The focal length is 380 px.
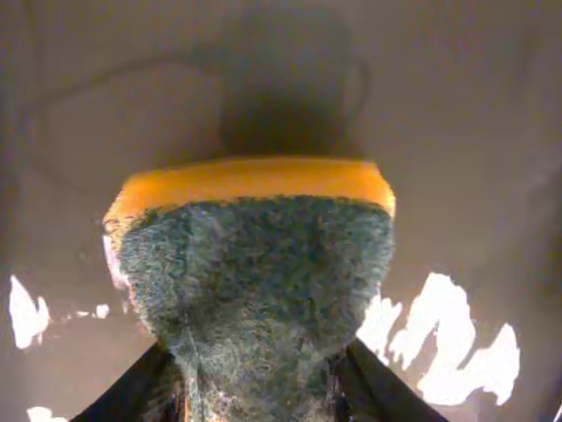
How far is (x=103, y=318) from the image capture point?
10.3 cm

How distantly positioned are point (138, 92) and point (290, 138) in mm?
36

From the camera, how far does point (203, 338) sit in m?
0.07

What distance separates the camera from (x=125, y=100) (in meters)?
0.08

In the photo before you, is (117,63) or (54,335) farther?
(54,335)

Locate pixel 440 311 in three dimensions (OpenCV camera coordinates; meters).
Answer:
(0.043, 0.027, 0.104)

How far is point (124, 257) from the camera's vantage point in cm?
6.8

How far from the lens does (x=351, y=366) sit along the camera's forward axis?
0.07 meters

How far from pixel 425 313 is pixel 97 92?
99 mm

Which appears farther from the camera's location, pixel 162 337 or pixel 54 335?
pixel 54 335

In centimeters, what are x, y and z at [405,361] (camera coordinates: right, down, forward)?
(3.5, 4.3, 11.0)

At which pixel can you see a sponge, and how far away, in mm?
[254,270], 68 mm

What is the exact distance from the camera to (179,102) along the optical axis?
0.08 metres

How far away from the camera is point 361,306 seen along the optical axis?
0.235 feet

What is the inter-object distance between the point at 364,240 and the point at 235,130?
0.04 metres

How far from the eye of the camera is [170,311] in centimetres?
7.1
